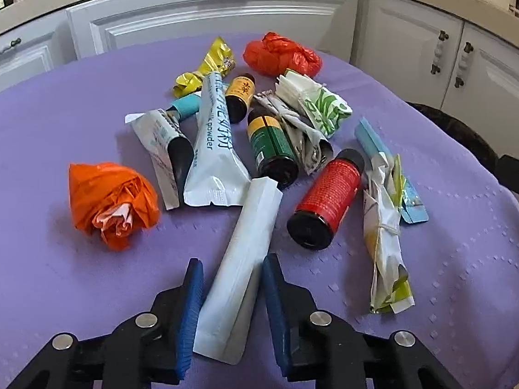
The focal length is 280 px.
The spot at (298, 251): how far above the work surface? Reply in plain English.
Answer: Relative to the work surface, the height of the spot at (298, 251) is 0.0 centimetres.
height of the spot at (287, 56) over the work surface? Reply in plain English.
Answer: Relative to the work surface, the height of the spot at (287, 56) is 3.0 centimetres.
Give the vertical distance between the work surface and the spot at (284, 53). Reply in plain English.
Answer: Relative to the work surface, the height of the spot at (284, 53) is 3.2 centimetres.
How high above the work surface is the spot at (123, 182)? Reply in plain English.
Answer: Relative to the work surface, the height of the spot at (123, 182) is 3.6 centimetres.
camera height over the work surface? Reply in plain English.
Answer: The camera is 11.5 centimetres above the work surface.
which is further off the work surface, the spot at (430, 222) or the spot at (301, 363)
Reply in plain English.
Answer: The one that's higher is the spot at (301, 363).
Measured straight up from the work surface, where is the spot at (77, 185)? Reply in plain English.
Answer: Measured up from the work surface, the spot at (77, 185) is at 3.4 centimetres.
